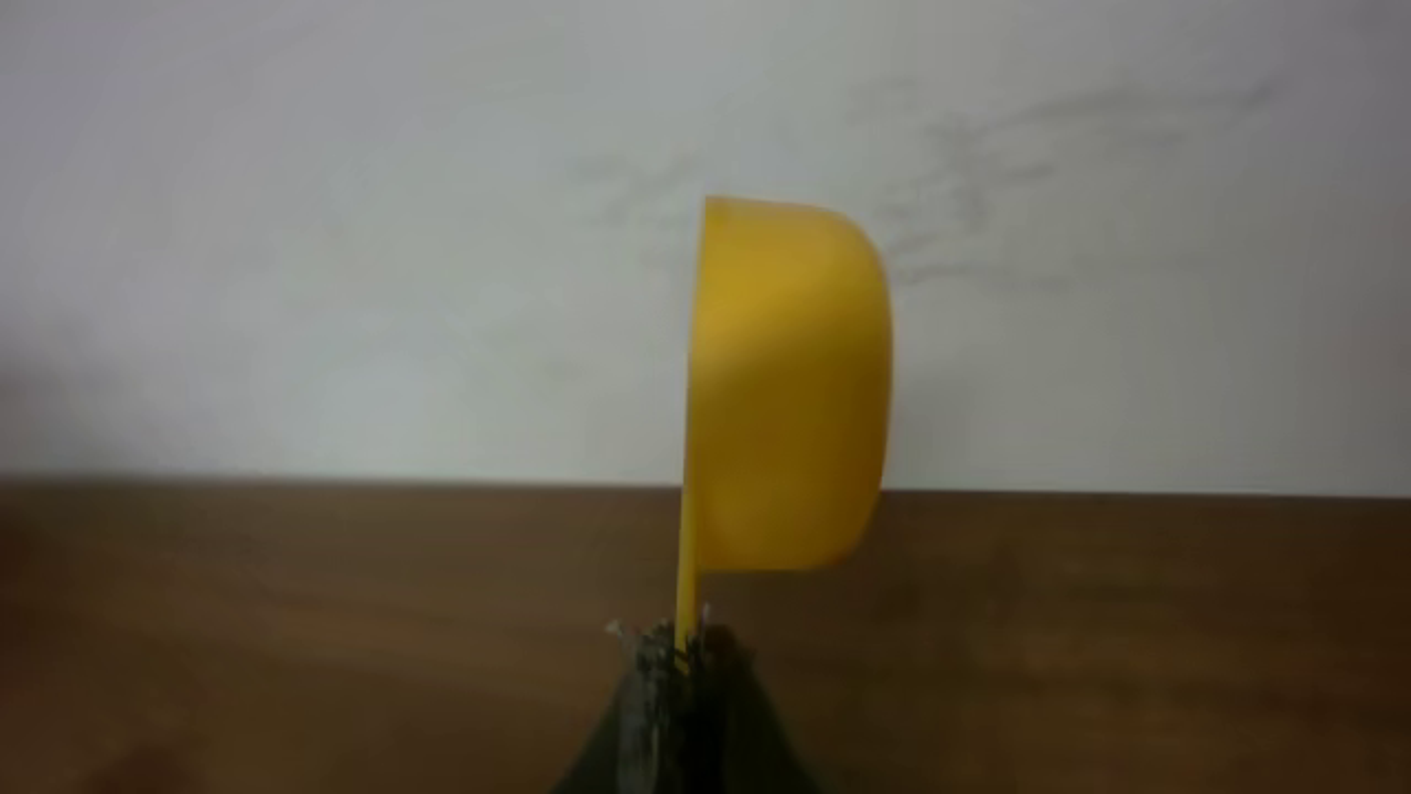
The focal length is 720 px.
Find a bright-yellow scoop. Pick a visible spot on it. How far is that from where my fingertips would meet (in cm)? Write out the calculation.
Where the fingertips would meet: pixel (697, 658), depth ≈ 9.5 cm
Bright-yellow scoop: pixel (790, 327), depth ≈ 10.2 cm
Ahead = object depth − fingertip depth = 10.2 − 9.5 = 0.7 cm
Right of the fingertips ≈ 1.3 cm
Down from the fingertips ≈ -4.5 cm
Distance = √(ahead² + right² + down²) = √(0.7² + 1.3² + (-4.5)²) = 4.7 cm
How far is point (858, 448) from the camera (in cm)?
10.4
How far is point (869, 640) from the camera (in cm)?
32.5
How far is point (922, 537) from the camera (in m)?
0.357
